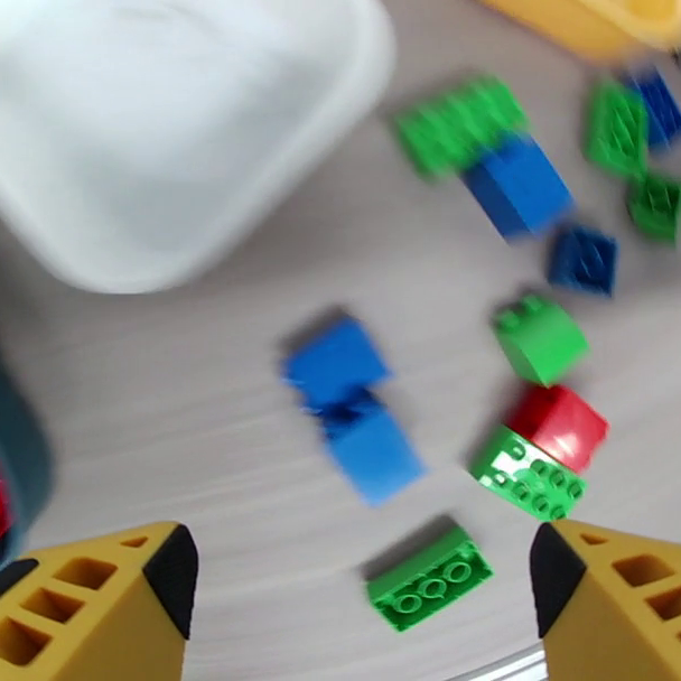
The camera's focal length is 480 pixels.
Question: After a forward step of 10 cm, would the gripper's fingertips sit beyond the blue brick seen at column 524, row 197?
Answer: no

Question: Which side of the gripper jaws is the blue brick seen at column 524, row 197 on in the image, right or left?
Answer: right

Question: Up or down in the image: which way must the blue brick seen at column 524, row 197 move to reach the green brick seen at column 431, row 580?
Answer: down

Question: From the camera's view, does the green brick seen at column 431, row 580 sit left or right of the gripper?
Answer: right

